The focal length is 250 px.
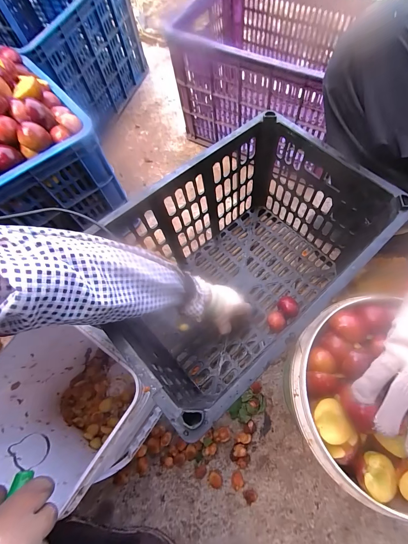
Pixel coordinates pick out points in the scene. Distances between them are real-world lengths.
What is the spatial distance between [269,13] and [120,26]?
497 mm

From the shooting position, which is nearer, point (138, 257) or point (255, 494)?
point (138, 257)

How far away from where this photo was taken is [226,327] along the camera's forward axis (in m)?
0.519

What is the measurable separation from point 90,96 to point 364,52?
815 millimetres

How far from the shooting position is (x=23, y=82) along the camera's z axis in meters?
0.518

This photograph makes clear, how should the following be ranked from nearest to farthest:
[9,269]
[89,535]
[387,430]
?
[9,269] → [387,430] → [89,535]

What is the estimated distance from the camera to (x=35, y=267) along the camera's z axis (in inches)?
9.37

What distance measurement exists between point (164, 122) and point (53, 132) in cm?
56.8

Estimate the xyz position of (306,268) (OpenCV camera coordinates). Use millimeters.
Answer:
(274, -8, 643)

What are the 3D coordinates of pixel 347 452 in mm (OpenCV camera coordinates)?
(174, 218, 289)

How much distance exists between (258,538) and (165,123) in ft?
3.905

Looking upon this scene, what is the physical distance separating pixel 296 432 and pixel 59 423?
48.9 cm

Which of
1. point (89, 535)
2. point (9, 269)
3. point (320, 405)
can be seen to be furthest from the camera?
point (89, 535)

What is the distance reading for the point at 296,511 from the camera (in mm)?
467

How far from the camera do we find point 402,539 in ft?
1.412

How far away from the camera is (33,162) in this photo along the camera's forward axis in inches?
18.85

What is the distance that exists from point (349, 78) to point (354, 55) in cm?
2.9

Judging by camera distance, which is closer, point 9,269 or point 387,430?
point 9,269

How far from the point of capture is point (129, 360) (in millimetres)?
334

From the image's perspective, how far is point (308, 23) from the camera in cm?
73.9

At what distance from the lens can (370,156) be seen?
42.7cm

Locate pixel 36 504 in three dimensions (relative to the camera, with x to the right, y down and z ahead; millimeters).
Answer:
(-147, 207, 239)

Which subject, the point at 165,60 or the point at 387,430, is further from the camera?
the point at 165,60
